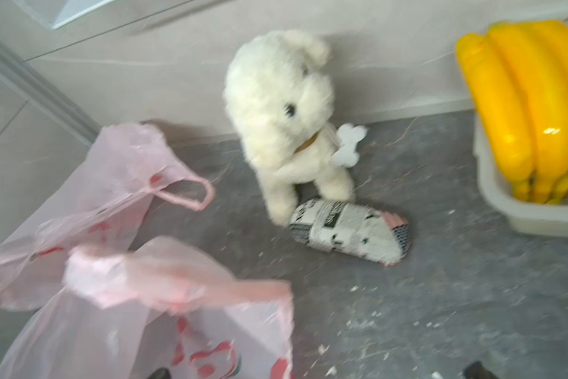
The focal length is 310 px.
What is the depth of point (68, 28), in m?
0.522
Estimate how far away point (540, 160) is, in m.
0.270
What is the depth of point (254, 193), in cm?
52.2
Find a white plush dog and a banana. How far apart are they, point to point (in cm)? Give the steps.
White plush dog: pixel (280, 92), depth ≈ 30.0 cm
Banana: pixel (532, 65), depth ≈ 27.4 cm
Offset across the image ≈ 22.8 cm
Depth offset = 30.0 - 27.4 = 2.6 cm
Straight-line distance = sqrt(offset across the image^2 + depth offset^2) = sqrt(22.8^2 + 2.6^2) = 22.9 cm
